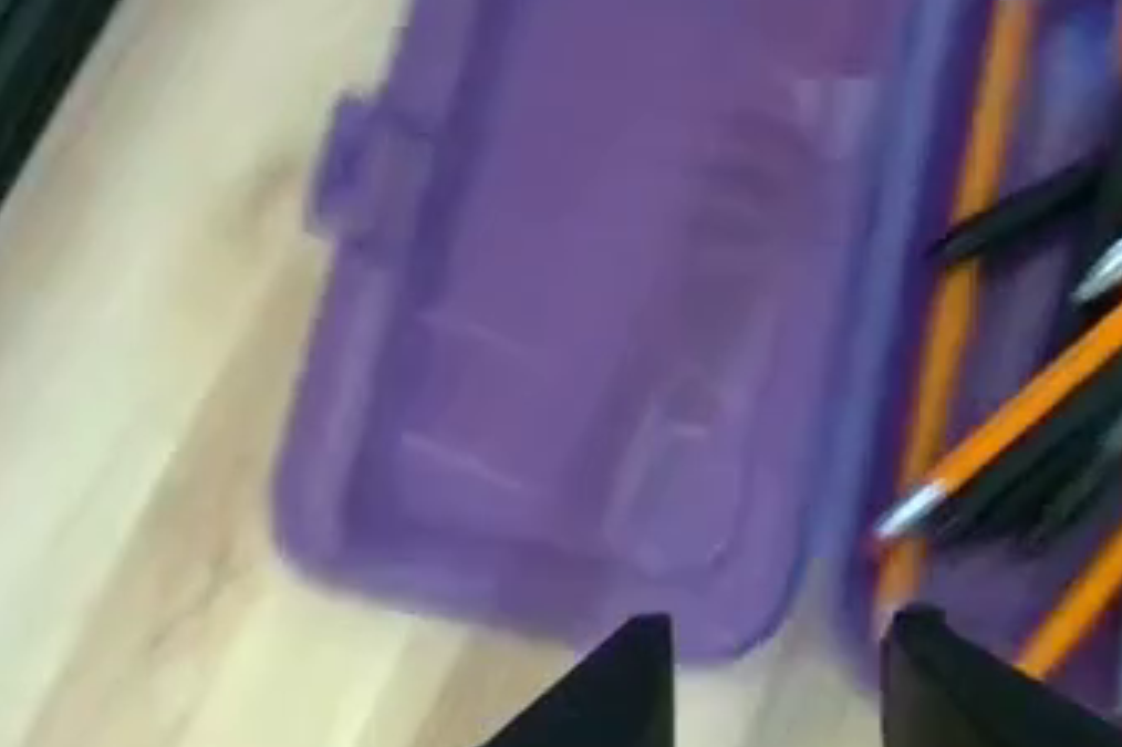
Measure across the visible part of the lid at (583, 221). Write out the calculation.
Real size ~ 14.4 cm
Edge pixels: (321, 169), (852, 275)
Apparent size = sqrt((852 - 321)**2 + (275 - 169)**2) = 541 px
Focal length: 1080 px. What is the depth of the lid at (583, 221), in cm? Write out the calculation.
Depth = focal length * real size / apparent size = 1080 * 14.4 / 541 = 28.7 cm
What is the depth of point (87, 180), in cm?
31.9
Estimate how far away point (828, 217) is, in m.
0.277
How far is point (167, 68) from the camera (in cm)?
32.2
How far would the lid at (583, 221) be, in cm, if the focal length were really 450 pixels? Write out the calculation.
Depth = focal length * real size / apparent size = 450 * 14.4 / 541 = 12.0 cm
